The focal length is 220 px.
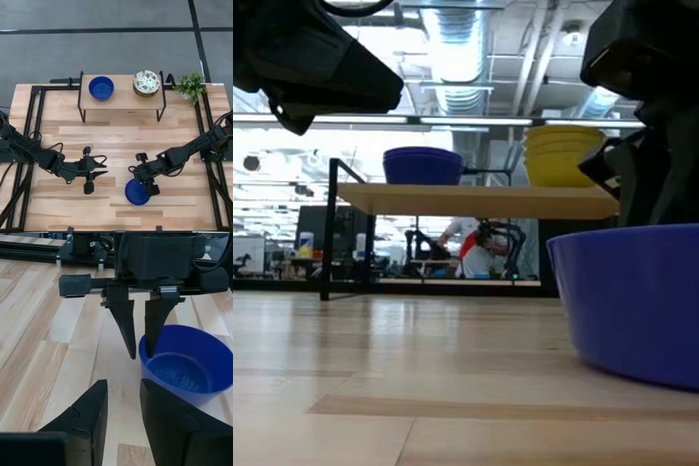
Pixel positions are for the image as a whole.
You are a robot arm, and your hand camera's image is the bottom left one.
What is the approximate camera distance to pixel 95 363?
1.050 ft

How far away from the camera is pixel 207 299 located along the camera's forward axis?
49.4 cm

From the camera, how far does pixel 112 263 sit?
0.57 metres

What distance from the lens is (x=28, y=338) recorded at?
0.35 metres

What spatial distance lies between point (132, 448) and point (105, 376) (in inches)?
4.07

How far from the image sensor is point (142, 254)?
0.549 ft

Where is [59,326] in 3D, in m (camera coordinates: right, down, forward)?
(-0.101, -0.041, 0.379)

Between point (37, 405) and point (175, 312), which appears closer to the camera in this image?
point (37, 405)

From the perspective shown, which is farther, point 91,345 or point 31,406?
point 91,345

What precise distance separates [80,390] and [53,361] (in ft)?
0.23

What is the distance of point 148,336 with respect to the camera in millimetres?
256

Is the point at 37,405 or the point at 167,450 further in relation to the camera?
the point at 37,405

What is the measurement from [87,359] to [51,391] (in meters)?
0.07

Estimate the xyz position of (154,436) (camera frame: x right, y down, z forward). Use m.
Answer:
(0.015, 0.034, 0.086)

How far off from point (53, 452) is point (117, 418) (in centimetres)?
23.2

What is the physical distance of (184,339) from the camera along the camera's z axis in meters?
0.30

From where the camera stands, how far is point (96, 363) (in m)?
0.32
